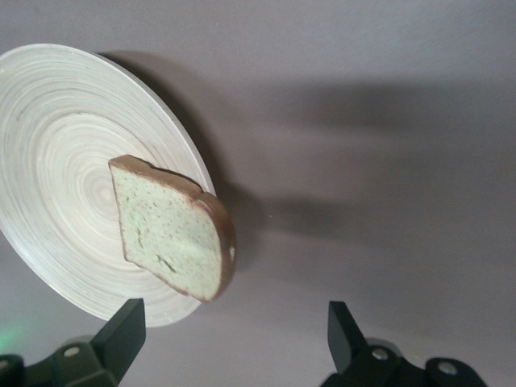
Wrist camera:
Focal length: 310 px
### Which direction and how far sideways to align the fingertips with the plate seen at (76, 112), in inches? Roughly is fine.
left 6 in

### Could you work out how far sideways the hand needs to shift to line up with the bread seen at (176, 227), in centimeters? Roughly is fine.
left 6 cm

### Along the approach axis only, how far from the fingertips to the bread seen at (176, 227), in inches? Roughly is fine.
4 in

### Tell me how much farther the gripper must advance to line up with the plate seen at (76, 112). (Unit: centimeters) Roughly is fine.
15 cm

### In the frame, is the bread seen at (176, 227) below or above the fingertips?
above

